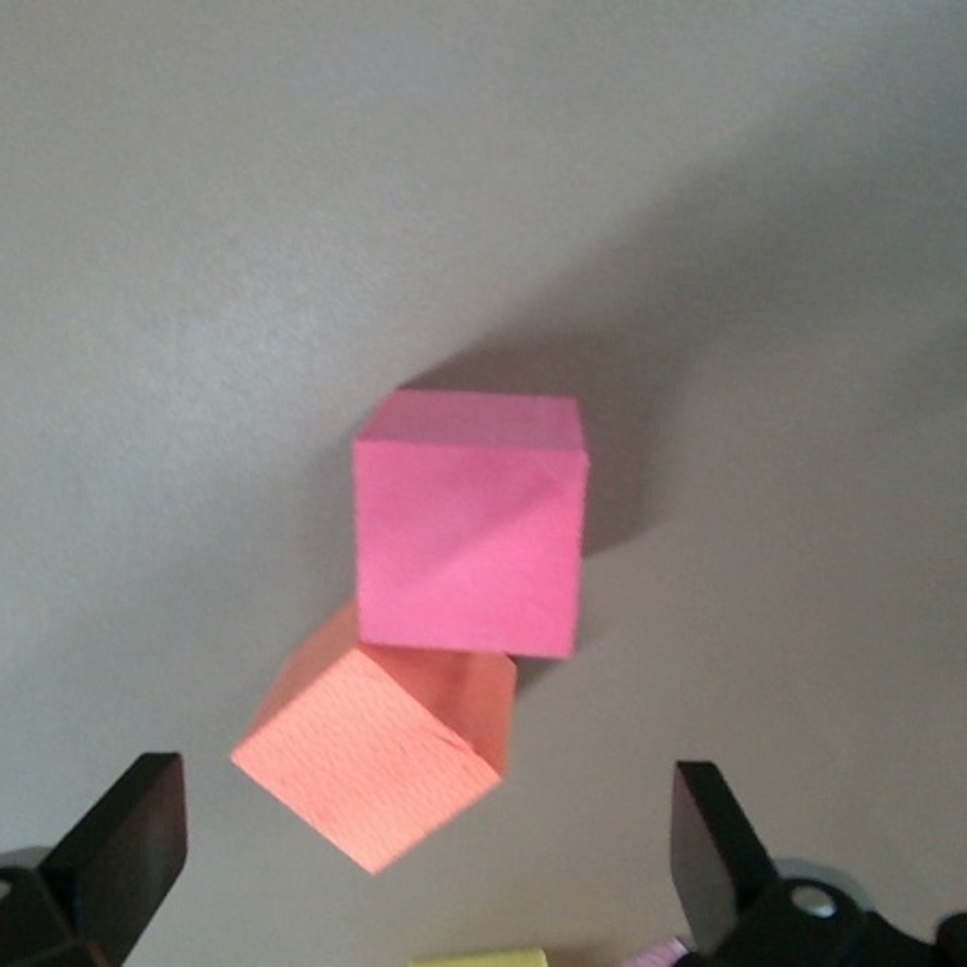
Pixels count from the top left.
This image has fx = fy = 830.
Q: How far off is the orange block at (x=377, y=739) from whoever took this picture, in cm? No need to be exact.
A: Approximately 24 cm.
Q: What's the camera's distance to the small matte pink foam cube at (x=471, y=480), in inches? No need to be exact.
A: Approximately 8 in.
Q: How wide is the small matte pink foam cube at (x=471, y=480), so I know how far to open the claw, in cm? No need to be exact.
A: Approximately 6 cm.
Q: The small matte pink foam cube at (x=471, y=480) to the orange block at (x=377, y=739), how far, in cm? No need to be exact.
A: Approximately 9 cm.
